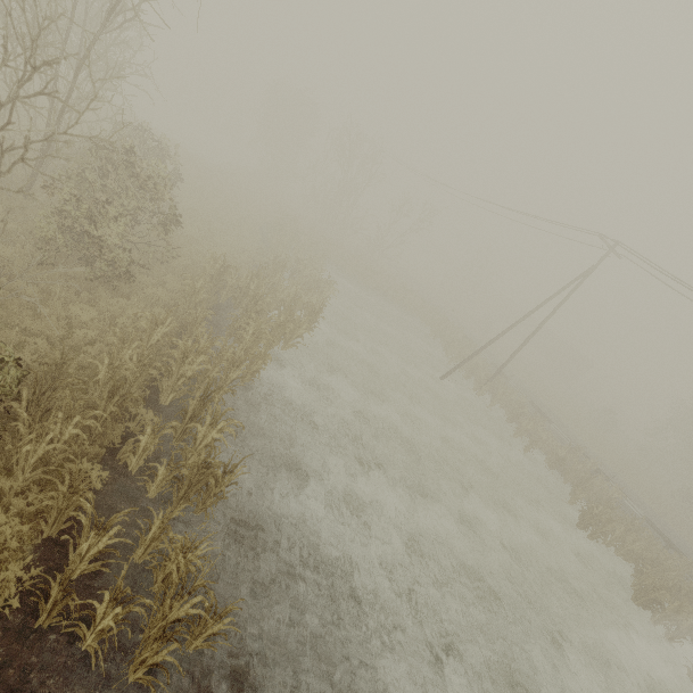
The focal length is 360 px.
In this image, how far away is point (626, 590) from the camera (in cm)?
1593

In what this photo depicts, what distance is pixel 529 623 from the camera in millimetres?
10785

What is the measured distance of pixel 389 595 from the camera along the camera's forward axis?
8645 mm

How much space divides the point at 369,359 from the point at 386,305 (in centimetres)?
1266

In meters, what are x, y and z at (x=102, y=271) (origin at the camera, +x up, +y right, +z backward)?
(2.07, -6.68, -10.06)

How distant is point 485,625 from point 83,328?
12978mm

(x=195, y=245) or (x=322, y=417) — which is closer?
(x=322, y=417)

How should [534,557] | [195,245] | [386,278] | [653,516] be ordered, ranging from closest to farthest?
[534,557], [195,245], [653,516], [386,278]

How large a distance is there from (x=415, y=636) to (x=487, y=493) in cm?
865

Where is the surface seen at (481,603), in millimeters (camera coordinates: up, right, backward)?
(-7179, 3790, -10245)

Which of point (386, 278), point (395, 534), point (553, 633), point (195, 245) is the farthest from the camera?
point (386, 278)

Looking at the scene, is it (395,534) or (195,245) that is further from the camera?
(195,245)

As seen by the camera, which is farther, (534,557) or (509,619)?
(534,557)

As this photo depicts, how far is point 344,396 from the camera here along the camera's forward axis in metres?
14.9

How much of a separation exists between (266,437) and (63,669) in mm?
5919

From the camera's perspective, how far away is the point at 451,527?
1220cm

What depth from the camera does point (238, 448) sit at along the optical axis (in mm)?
9386

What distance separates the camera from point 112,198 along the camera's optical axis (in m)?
11.6

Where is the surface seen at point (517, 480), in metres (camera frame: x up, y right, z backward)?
(-6.77, 8.62, -18.37)

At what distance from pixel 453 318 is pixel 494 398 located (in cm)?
2068

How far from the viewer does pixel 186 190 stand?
75.0 ft
